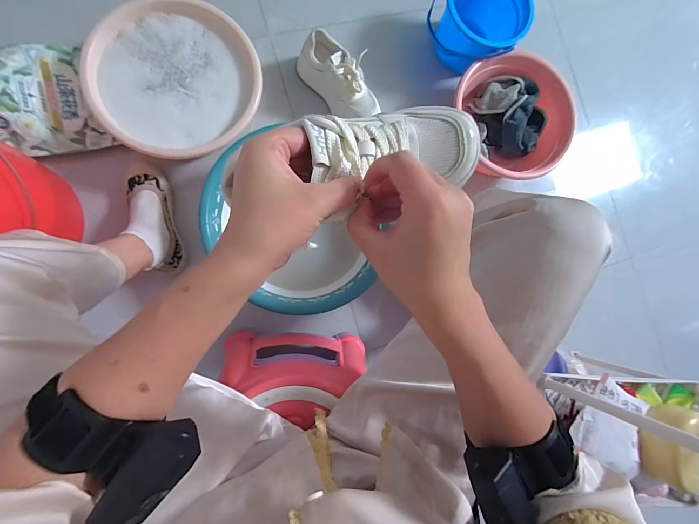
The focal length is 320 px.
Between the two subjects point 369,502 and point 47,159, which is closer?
point 369,502

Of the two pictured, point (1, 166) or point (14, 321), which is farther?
point (1, 166)

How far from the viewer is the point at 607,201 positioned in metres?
0.928

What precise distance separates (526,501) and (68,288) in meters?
0.516

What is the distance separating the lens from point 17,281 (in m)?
0.333

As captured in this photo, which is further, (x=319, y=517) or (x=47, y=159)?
(x=47, y=159)

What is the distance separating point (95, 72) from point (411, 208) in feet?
2.481

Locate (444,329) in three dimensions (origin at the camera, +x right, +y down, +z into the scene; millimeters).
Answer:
(67, 47, 228)

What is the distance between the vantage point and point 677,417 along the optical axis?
51.3 cm

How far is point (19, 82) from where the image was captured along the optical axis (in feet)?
2.102

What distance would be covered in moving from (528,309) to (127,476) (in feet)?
1.161

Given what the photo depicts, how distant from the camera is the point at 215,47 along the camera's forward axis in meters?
0.673

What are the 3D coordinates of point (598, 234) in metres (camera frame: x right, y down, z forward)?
(0.259, -0.029, 0.338)

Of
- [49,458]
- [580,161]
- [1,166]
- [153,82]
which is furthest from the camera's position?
[580,161]

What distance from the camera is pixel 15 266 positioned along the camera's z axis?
33.6 centimetres

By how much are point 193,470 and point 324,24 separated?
93.9cm

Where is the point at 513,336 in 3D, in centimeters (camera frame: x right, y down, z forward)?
(17.3, 7.8, 34.1)

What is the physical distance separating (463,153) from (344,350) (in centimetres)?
48.1

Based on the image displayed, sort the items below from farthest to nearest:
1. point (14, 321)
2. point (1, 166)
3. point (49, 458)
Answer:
point (1, 166)
point (14, 321)
point (49, 458)

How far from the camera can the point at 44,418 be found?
18.9 cm

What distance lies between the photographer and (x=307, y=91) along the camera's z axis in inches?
31.72

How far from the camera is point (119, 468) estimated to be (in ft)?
0.641

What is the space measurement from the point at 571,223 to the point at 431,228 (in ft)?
0.736
